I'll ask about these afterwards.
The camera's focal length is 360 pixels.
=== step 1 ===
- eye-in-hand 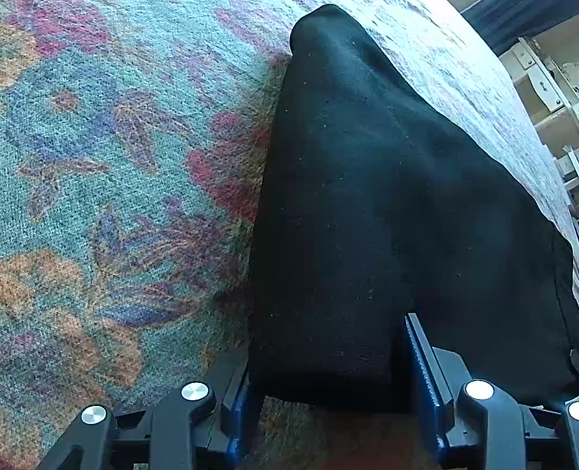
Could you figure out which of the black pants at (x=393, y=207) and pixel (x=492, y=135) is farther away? Pixel (x=492, y=135).
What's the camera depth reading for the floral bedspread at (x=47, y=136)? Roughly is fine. Approximately 11 centimetres.
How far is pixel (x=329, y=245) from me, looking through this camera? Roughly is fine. Approximately 12 centimetres.
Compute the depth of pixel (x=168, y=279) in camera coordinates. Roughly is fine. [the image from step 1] Approximately 12 centimetres.
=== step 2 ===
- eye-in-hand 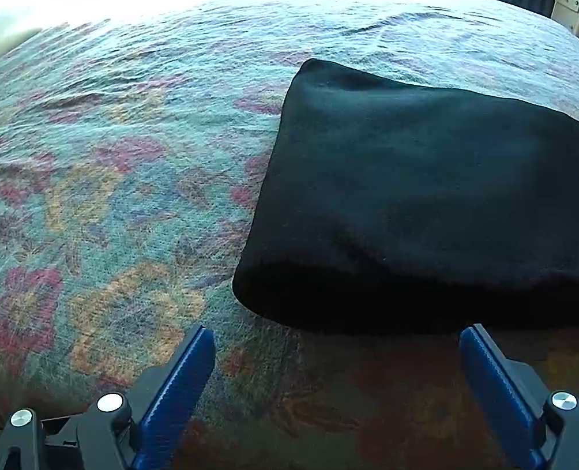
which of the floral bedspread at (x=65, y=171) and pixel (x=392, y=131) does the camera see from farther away The floral bedspread at (x=65, y=171).
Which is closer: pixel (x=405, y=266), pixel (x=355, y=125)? Pixel (x=405, y=266).
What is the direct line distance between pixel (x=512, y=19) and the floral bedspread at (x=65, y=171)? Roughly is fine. Approximately 125 centimetres.
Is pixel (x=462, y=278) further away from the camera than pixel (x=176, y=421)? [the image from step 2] Yes.
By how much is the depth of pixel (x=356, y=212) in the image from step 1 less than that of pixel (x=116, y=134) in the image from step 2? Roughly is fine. 16 centimetres.
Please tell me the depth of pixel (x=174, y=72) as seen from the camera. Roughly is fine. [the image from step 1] Approximately 16 centimetres.
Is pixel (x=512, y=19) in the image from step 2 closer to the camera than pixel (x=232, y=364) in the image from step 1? No.
